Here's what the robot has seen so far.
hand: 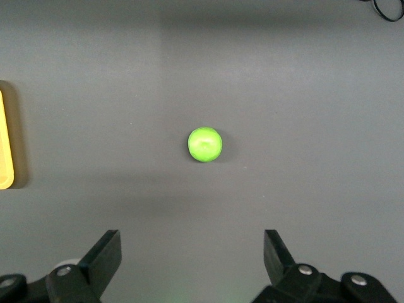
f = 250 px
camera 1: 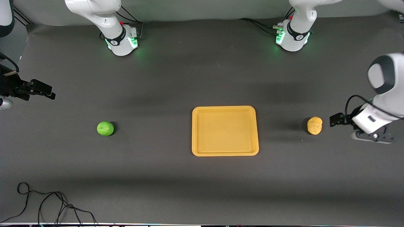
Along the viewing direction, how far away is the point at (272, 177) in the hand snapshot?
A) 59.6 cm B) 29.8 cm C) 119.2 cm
A
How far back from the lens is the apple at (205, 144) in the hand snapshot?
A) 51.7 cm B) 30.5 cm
A
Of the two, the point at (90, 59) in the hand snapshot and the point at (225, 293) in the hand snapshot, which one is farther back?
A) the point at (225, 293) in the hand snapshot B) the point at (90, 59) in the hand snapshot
A
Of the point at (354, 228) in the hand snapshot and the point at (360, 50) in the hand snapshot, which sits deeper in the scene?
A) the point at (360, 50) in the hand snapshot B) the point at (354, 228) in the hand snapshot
B
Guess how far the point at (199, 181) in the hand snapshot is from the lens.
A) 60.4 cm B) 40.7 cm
A
